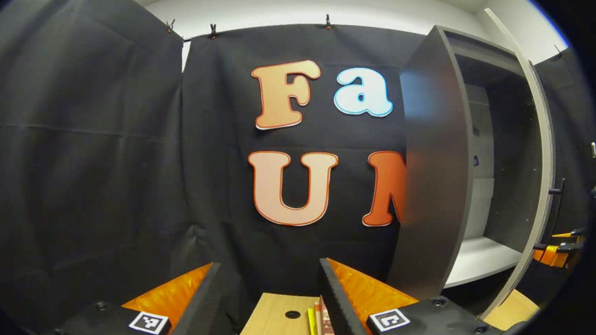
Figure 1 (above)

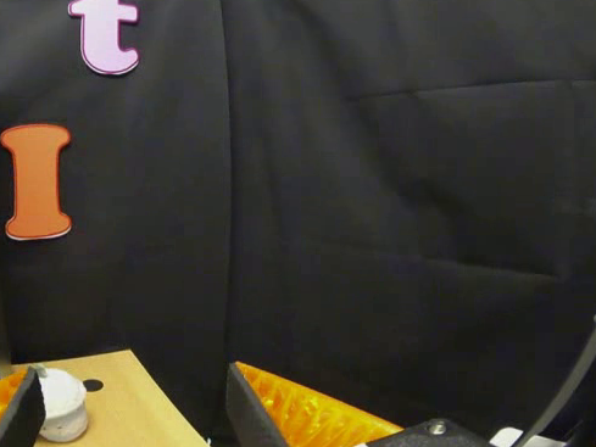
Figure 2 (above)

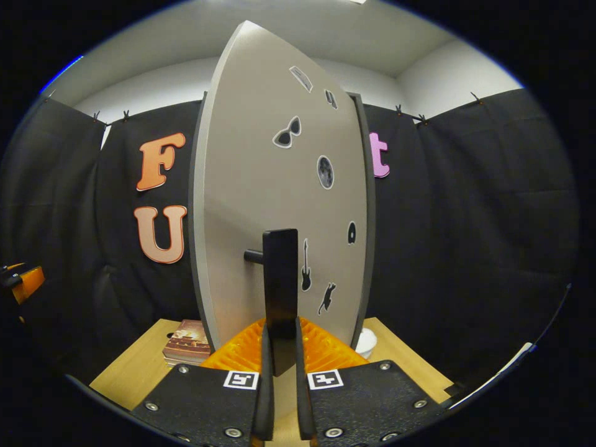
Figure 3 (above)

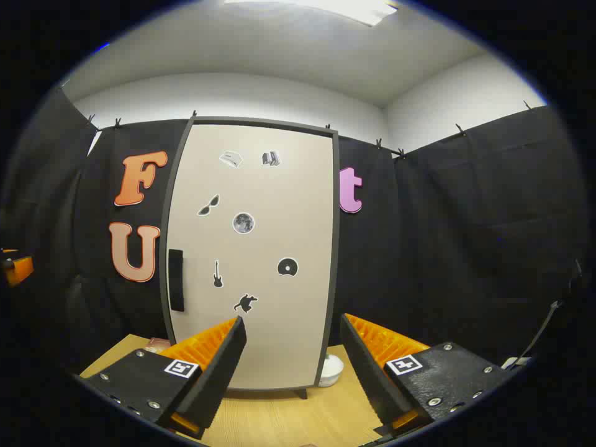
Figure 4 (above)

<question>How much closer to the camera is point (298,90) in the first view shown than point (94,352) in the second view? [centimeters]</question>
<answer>17.4 centimetres.</answer>
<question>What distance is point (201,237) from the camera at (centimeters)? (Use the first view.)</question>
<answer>80.0 centimetres.</answer>
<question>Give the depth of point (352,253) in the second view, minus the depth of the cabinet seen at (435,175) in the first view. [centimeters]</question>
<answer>49.4 centimetres.</answer>
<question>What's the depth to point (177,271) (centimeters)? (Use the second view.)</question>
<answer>112.7 centimetres.</answer>
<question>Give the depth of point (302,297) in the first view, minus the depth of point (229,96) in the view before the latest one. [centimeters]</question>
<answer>64.6 centimetres.</answer>
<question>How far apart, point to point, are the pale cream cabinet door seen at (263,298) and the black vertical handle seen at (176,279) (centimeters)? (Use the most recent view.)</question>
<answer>20.6 centimetres.</answer>
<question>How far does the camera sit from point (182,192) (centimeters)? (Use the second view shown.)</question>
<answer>110.3 centimetres.</answer>
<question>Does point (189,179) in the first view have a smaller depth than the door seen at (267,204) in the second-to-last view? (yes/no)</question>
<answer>No.</answer>
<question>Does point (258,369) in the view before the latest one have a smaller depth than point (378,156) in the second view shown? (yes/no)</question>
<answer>Yes.</answer>
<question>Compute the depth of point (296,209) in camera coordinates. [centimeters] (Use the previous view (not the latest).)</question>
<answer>22.4 centimetres.</answer>
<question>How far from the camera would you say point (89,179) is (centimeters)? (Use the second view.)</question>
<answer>91.8 centimetres.</answer>
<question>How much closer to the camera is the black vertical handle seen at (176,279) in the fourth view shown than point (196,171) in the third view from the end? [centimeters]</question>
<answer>77.1 centimetres.</answer>
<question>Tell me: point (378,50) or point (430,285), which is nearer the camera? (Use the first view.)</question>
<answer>Point (430,285).</answer>
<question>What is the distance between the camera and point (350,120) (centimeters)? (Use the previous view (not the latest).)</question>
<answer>39.3 centimetres.</answer>
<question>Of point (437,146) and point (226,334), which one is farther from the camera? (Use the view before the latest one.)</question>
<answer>Point (437,146).</answer>
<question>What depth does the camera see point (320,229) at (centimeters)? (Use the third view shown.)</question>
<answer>26.9 centimetres.</answer>
